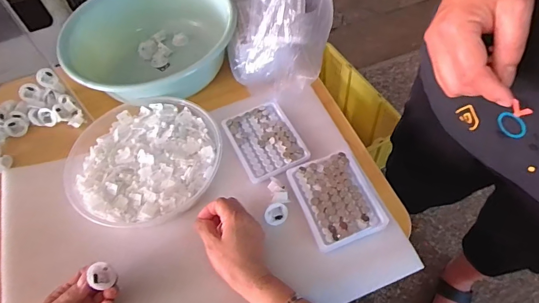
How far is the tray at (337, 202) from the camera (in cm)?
52.7
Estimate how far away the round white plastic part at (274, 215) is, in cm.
53.0
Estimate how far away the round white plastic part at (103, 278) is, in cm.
45.7
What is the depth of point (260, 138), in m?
0.589
